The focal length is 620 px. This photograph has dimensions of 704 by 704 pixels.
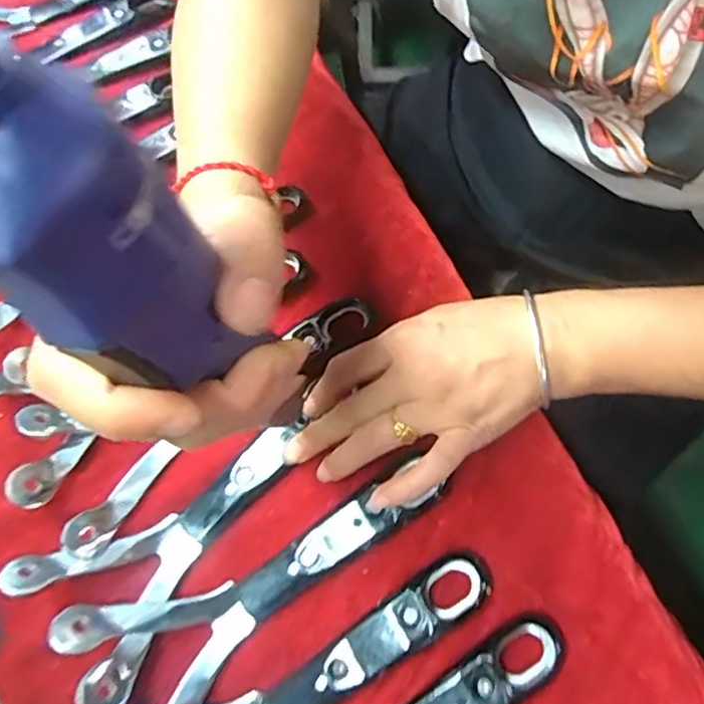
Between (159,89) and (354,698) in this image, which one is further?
(159,89)

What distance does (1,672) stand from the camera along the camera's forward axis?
35.6cm

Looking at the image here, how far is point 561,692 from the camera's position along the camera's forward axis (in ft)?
1.03

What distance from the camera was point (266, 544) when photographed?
1.164 ft

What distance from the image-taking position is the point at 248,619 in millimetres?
345

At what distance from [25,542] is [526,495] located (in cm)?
27.4

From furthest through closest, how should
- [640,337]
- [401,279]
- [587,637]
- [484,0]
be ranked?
1. [401,279]
2. [587,637]
3. [640,337]
4. [484,0]

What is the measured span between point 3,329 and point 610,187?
37.8 cm

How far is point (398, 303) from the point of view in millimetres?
387

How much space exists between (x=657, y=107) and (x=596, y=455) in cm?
29.4

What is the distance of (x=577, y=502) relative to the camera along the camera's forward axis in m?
0.35

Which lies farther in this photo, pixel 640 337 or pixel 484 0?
pixel 640 337

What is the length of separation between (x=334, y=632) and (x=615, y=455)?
25.2 cm

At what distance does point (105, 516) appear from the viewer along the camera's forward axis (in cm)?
35.9

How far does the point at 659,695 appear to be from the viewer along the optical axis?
310 millimetres

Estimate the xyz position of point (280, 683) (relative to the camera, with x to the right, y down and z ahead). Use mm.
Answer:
(-33, 162, 334)

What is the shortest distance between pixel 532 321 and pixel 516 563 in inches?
5.04

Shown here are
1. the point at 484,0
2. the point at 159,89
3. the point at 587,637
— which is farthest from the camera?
the point at 159,89

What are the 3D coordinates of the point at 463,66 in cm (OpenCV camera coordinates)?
(9.6, -24.2, 49.5)

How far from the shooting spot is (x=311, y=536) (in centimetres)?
34.4

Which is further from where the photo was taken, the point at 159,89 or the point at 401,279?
the point at 159,89

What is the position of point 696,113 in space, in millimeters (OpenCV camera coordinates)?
(140, -97, 231)

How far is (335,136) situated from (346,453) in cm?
24.0
